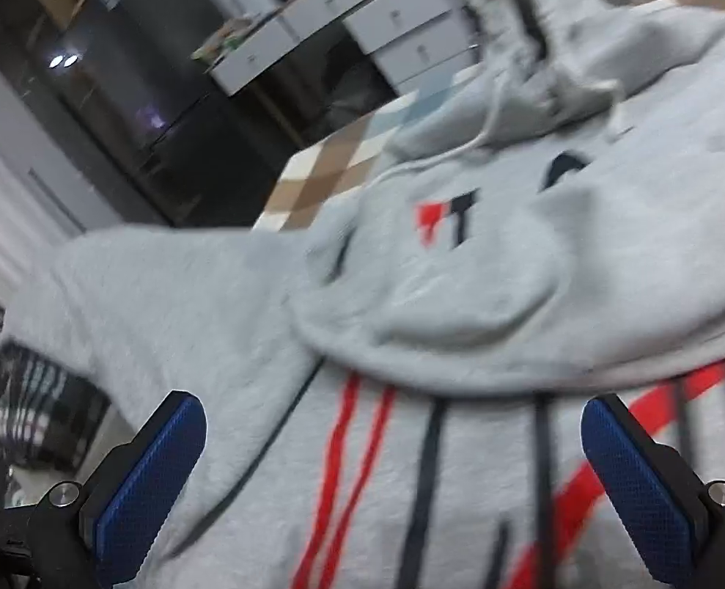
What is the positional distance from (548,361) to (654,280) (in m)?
0.050

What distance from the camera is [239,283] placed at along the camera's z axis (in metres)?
0.372

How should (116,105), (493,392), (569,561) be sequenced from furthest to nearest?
(116,105) → (493,392) → (569,561)

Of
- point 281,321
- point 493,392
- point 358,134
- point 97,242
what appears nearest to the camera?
point 493,392

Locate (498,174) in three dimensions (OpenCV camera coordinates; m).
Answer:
(0.095, -0.084, 0.301)

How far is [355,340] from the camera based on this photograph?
219mm

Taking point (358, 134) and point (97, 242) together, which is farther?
point (358, 134)

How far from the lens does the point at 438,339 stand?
198mm

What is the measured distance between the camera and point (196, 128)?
5.537 feet

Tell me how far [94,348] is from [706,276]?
383mm

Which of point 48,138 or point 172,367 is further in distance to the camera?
point 48,138

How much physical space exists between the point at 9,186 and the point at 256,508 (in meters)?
3.168

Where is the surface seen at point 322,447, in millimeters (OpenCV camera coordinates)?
(-22, 79, 225)

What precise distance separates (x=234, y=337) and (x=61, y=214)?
113.59 inches

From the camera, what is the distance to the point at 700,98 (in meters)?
0.195

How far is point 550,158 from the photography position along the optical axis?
275 mm

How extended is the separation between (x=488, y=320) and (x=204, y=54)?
68.80 inches

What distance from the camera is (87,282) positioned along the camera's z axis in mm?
336

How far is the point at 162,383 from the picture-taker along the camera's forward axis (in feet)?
1.026

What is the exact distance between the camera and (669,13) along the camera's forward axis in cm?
22.2

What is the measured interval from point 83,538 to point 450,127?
1.091 feet

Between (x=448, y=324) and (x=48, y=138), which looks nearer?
(x=448, y=324)

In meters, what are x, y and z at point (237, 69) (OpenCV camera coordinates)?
(-0.459, -0.792, 1.429)
